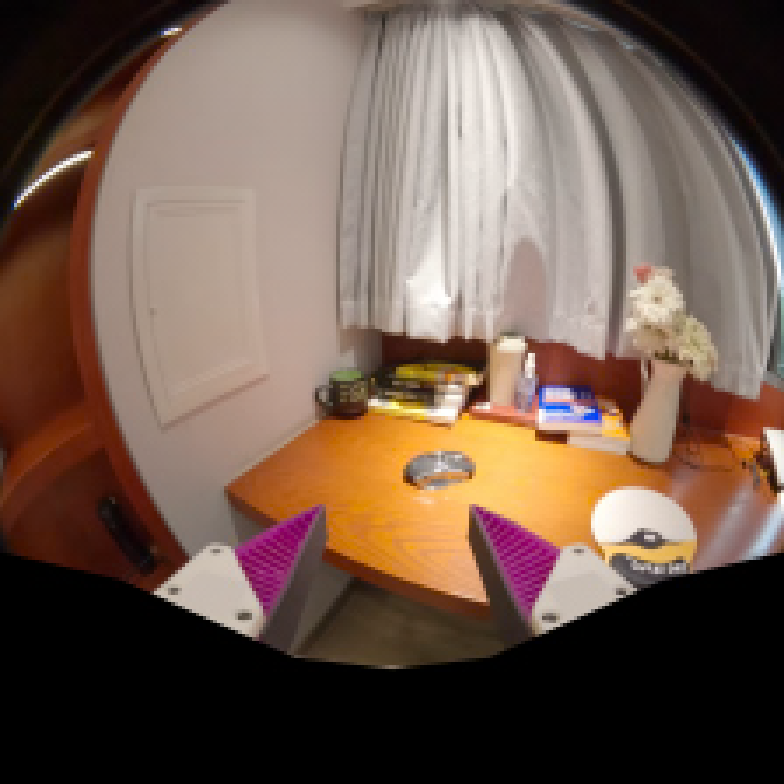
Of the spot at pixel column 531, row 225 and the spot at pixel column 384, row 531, the spot at pixel column 384, row 531 is lower.
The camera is 33.4 cm above the work surface.
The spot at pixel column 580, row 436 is 2.4 cm above the work surface.
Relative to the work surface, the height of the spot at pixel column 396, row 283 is 30.9 cm.
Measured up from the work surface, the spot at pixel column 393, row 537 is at 0.0 cm.
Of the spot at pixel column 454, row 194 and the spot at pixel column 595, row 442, the spot at pixel column 454, row 194 is higher.
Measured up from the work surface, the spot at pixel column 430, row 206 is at 47.9 cm.
